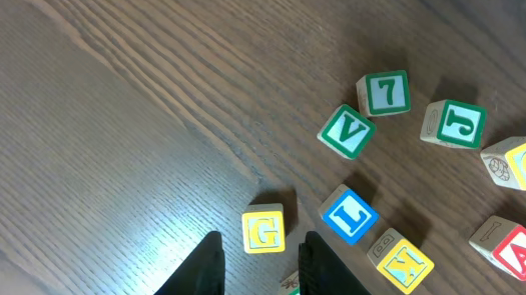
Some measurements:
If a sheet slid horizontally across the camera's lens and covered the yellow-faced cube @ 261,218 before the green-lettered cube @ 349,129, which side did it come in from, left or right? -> Left.
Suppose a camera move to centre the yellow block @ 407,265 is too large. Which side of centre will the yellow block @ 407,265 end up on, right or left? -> Left.
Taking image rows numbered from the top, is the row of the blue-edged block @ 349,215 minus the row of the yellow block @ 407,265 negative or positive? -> Negative.
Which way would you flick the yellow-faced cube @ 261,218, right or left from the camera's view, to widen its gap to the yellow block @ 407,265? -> Left.
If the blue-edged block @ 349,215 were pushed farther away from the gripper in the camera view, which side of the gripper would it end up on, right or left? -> Right.
